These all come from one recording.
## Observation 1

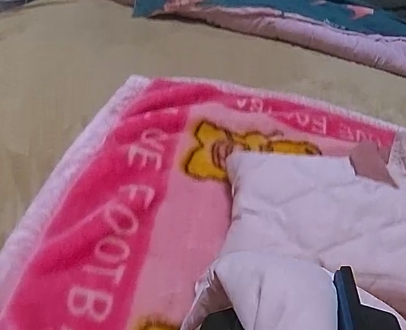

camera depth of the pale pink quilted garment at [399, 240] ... 13.6 inches
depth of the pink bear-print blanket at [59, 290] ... 13.1 inches
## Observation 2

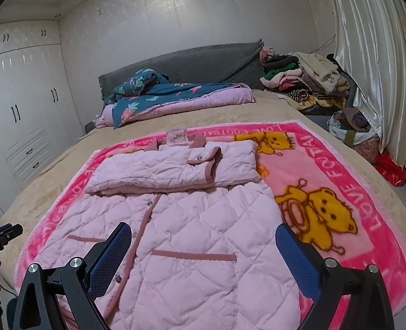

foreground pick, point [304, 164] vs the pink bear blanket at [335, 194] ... The pink bear blanket at [335, 194]
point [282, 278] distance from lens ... 7.9 inches
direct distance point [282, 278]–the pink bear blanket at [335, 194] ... 10.3 inches
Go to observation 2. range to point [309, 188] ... 14.5 inches
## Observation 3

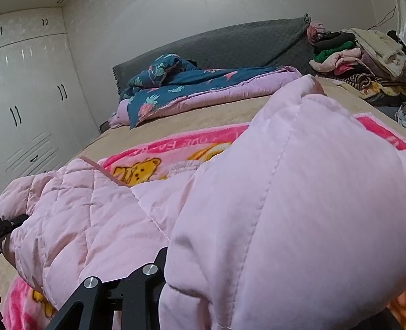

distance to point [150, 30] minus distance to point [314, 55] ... 17.6 inches
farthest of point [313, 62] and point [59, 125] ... Point [59, 125]
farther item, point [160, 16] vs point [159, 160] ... Point [160, 16]
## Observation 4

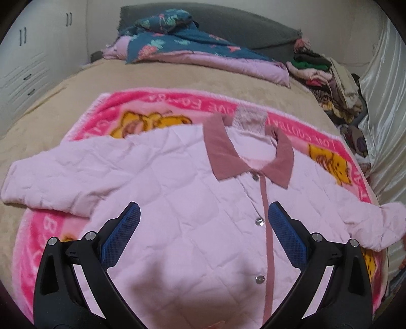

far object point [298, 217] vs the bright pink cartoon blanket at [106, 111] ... The bright pink cartoon blanket at [106, 111]
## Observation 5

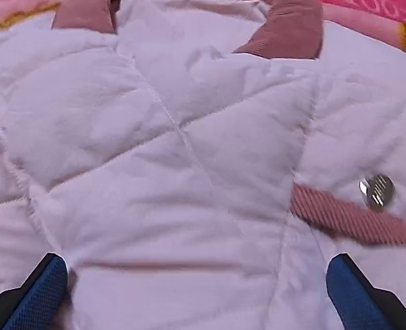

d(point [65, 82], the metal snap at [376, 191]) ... 5.3 inches
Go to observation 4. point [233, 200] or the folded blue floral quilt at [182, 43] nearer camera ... Point [233, 200]
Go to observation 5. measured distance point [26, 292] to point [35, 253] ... 0.9 inches
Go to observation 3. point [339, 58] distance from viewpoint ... 43.3 inches
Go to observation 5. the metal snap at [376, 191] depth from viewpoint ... 4.1 inches
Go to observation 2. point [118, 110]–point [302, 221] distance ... 64.6 inches
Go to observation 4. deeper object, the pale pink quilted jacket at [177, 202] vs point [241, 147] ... Point [241, 147]
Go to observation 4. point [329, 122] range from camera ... 27.6 inches
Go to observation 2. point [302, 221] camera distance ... 11.5 inches
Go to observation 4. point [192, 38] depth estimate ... 36.7 inches
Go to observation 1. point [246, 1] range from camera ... 46.7 inches
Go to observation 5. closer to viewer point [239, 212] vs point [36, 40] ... Point [239, 212]
